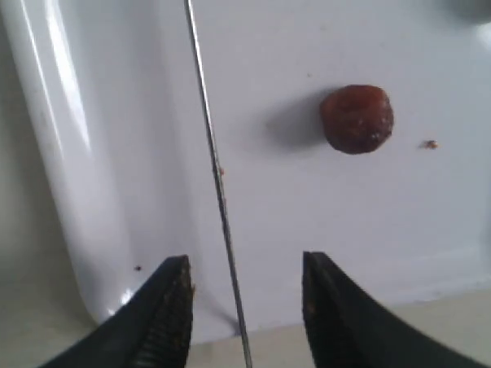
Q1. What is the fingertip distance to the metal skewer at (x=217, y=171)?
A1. Distance is 1.7 in.

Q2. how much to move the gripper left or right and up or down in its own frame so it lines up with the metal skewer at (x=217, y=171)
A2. It's 0.4 in to the left and 0.9 in up.

